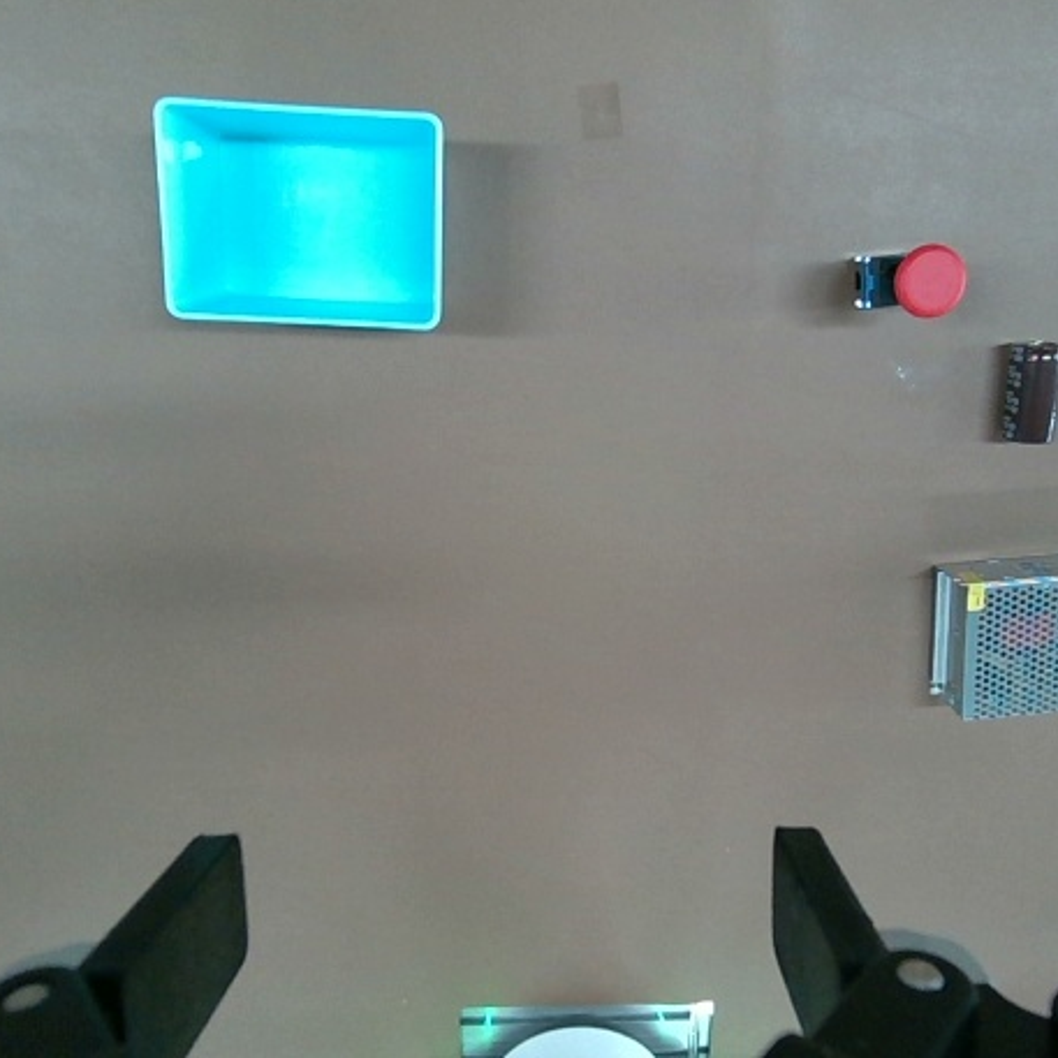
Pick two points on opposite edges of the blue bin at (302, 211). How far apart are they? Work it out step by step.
Physical size ≈ 15.3 cm
Opposite edges: (161, 207), (440, 220)
Size in pixels = sqrt((440 - 161)^2 + (220 - 207)^2) = 279 px
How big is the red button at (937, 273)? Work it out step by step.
Physical size ≈ 3.8 cm
Opposite edges: (904, 307), (957, 254)
Size in pixels = sqrt((957 - 904)^2 + (307 - 254)^2) = 75 px
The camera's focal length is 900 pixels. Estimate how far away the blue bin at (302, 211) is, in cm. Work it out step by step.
Depth = focal length * physical size / size in pixels = 900 * 15.3 / 279 = 49.4 cm
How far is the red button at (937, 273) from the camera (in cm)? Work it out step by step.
Depth = focal length * physical size / size in pixels = 900 * 3.8 / 75 = 45.6 cm
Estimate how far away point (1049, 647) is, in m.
0.591
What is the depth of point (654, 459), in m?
0.581
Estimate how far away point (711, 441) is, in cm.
57.9
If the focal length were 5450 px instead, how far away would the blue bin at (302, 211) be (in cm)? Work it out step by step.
Depth = focal length * physical size / size in pixels = 5450 * 15.3 / 279 = 298.9 cm
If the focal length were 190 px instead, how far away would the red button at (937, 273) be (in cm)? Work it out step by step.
Depth = focal length * physical size / size in pixels = 190 * 3.8 / 75 = 9.6 cm
